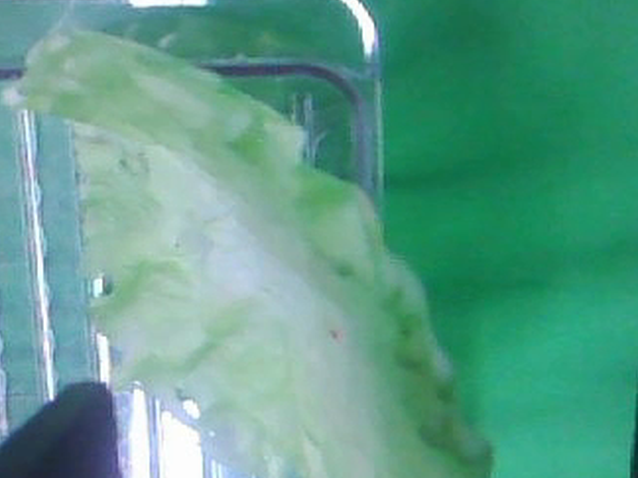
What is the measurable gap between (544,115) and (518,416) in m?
0.062

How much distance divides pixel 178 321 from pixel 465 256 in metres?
0.058

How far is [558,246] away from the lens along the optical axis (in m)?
0.192

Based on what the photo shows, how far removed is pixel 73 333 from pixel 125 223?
0.030 metres

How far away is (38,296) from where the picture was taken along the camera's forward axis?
8.15 inches

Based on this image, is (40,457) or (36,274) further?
(36,274)

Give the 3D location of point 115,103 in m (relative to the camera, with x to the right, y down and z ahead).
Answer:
(-0.026, -0.017, 0.125)

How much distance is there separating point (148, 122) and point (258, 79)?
0.071 metres

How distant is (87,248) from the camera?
0.202m

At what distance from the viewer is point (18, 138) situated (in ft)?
0.653

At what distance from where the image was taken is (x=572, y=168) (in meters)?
0.188

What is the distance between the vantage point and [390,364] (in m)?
0.120

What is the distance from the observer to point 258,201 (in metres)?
0.118

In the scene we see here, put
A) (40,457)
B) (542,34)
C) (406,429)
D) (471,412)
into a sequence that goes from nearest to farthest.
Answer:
(40,457), (406,429), (542,34), (471,412)

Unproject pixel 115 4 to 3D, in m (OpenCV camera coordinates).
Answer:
(-0.039, -0.045, 0.190)

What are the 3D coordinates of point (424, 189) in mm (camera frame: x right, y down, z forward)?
(21, -10, 193)

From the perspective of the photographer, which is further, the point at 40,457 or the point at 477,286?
the point at 477,286

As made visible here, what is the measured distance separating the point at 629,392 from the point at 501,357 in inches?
1.04

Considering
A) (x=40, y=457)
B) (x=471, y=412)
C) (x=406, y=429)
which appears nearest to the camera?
(x=40, y=457)

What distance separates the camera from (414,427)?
121mm

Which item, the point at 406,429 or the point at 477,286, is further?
the point at 477,286

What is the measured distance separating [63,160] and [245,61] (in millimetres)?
42

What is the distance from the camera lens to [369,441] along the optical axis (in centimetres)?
12.8
